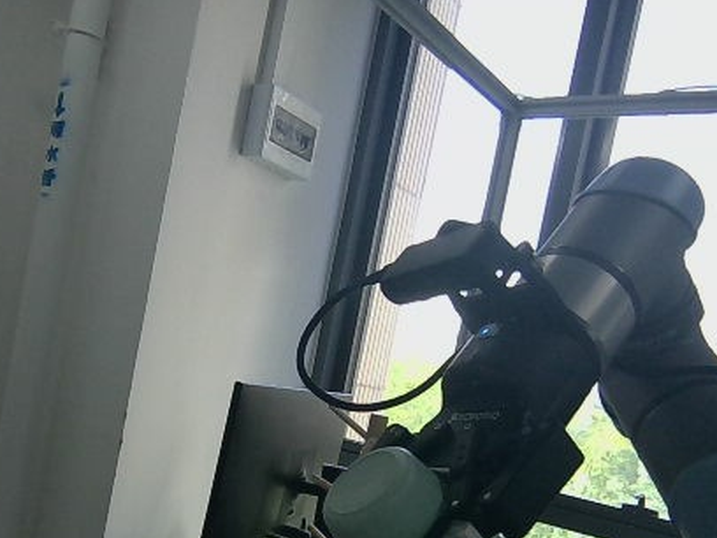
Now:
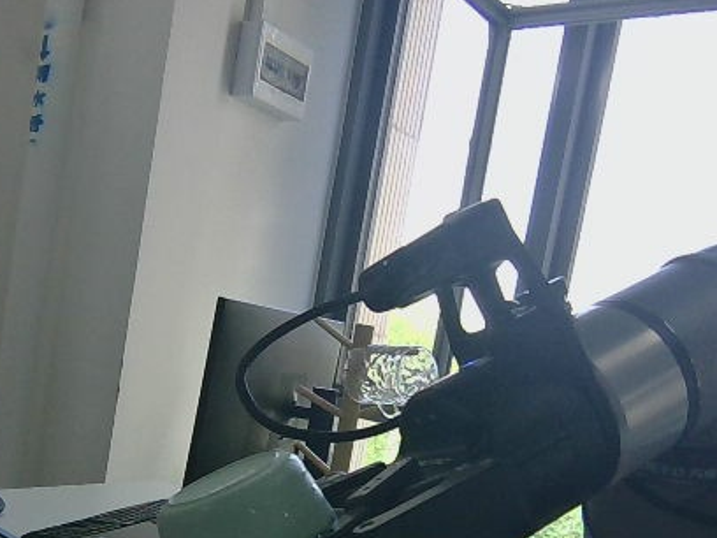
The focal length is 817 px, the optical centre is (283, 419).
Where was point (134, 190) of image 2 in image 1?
[143, 247]
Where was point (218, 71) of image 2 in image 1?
[229, 131]
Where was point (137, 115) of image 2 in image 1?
[149, 173]
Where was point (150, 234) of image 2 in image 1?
[158, 290]
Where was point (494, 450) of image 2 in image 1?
moved
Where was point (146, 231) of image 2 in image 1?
[154, 286]
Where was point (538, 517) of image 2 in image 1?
moved
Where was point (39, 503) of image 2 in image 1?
out of view
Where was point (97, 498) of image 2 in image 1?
out of view
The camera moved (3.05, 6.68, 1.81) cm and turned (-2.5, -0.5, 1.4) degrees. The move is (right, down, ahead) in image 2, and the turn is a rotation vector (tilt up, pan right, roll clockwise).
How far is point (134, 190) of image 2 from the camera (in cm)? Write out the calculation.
Match in image 1: (143, 247)
Lens distortion: small
Without the rotation = (143, 247) rotated by (2.5, 0.5, -1.4) degrees = (144, 213)
Shift in y = 213 - 190 = 23 px
Pixels from centre = 213 - 419 = -206 px
Depth = (focal length × move down - pixels from centre × move ahead) / shift = (817 × 6.68 - (-206) × 1.81) / 23 = (5457.56 - (-372.86)) / 23 = 5830.42 / 23 = 253.5 cm
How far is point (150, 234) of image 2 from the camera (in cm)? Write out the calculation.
Match in image 1: (158, 290)
Lens distortion: small
Without the rotation = (158, 290) rotated by (2.5, 0.5, -1.4) degrees = (161, 256)
Shift in y = 256 - 234 = 22 px
Pixels from centre = 256 - 419 = -163 px
Depth = (focal length × move down - pixels from centre × move ahead) / shift = (817 × 6.68 - (-163) × 1.81) / 22 = (5457.56 - (-295.03)) / 22 = 5752.59 / 22 = 261.5 cm
